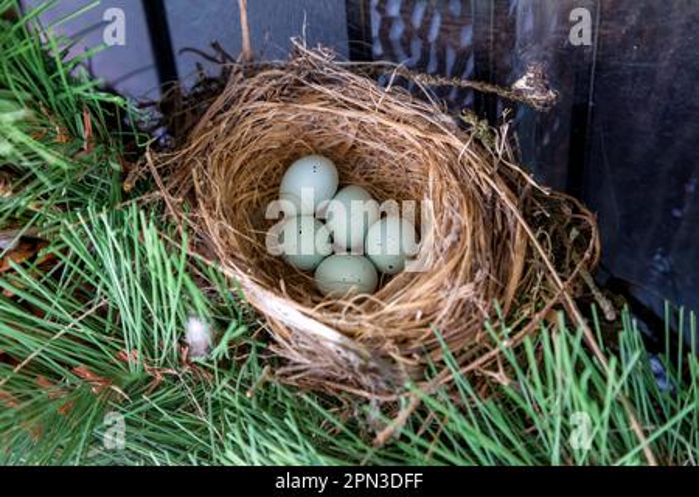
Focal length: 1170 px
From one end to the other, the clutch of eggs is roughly 4.1 cm.
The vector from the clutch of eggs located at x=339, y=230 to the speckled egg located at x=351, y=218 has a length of 0.5 cm.
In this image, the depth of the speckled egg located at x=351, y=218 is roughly 32.8 cm.
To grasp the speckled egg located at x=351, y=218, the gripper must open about 1.5 cm.
